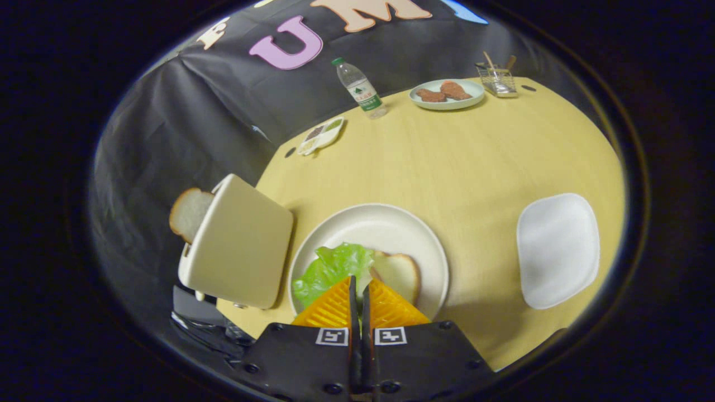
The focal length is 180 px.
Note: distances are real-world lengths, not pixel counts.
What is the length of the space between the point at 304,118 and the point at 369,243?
79.7 cm

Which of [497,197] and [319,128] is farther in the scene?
[319,128]

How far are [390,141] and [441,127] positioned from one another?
120mm

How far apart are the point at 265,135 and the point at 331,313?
3.322 feet

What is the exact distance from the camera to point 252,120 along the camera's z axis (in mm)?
718

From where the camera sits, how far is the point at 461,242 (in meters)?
0.19

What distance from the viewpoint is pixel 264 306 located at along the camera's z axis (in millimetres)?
230

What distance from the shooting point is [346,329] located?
67 millimetres

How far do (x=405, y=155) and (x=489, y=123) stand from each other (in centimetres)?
21.0

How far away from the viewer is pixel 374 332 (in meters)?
0.07

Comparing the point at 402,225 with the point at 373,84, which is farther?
the point at 373,84

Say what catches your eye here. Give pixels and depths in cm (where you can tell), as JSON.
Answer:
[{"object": "small dish", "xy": [323, 134], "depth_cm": 53.4}, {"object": "round pale plate", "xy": [385, 223], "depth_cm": 24.5}, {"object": "white square tray", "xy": [558, 251]}, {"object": "wire holder", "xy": [497, 78]}, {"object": "cream toaster", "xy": [240, 245], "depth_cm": 22.2}, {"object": "water bottle", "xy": [360, 89]}]

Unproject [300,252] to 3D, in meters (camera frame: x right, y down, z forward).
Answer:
(-0.091, 0.074, 0.251)

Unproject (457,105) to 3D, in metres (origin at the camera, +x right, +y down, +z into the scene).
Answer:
(0.217, -0.271, 0.314)

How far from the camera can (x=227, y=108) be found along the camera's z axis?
610 millimetres

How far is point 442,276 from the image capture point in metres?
0.16

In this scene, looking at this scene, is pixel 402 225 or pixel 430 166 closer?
pixel 402 225

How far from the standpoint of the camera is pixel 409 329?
6.5cm
